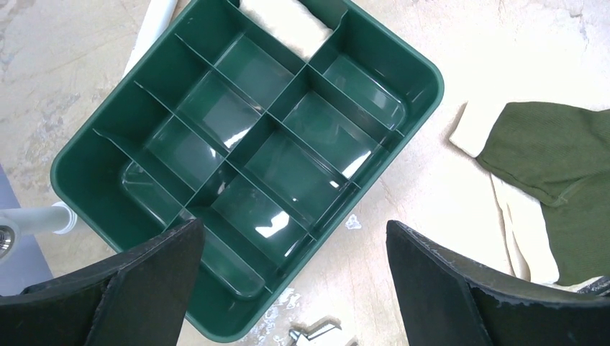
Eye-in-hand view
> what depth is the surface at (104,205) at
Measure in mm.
About 311 millimetres
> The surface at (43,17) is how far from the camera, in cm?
About 39.1 centimetres
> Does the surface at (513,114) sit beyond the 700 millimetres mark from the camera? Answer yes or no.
No
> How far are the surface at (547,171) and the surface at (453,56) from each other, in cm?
About 16.3 centimetres
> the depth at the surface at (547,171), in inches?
About 13.2 inches
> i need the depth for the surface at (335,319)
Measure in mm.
About 339 millimetres
